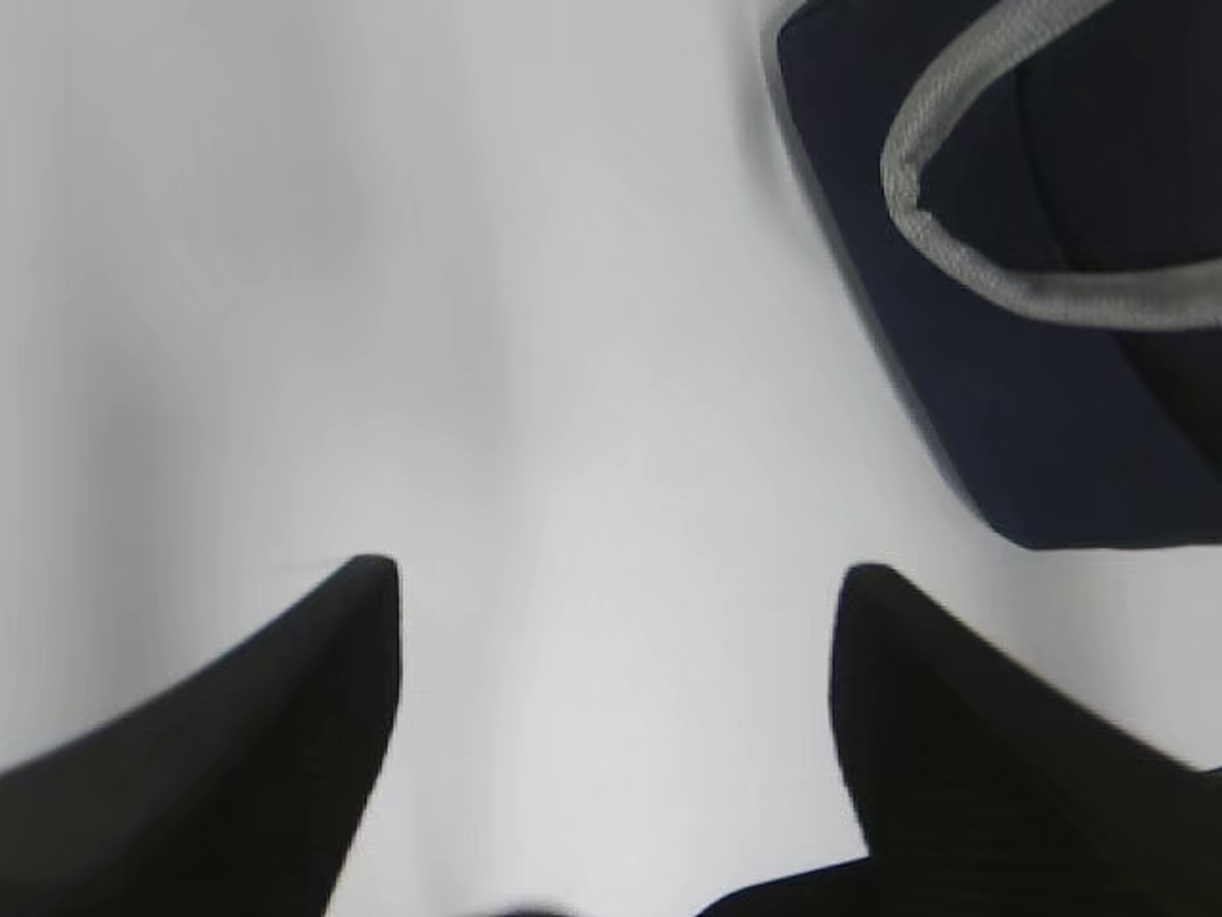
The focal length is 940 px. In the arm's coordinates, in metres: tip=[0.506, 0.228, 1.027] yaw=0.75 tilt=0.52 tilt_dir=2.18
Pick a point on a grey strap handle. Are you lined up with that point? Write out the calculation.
Grey strap handle: at (1177, 297)
Going straight down, the gripper lands at: (565, 601)
Gap right in the image ≈ 0.159 m
Gap up in the image ≈ 0.088 m
Image right, in the arm's axes = (cos(yaw), sin(yaw)) = (cos(0.75), sin(0.75)) = (0.732, 0.682)
Image up, in the arm's axes = (-sin(yaw), cos(yaw)) = (-0.682, 0.732)
Move = gap right * image right + gap up * image up = 0.159 * (0.732, 0.682) + 0.088 * (-0.682, 0.732) = (0.056, 0.173) m
New position = tip + move = (0.506, 0.228) + (0.056, 0.173) = (0.562, 0.401) m
Distance to move = sqrt(0.056^2 + 0.173^2) = 0.182 m
Lined up (within 0.02 m)? 0.182 >= 0.02, so no
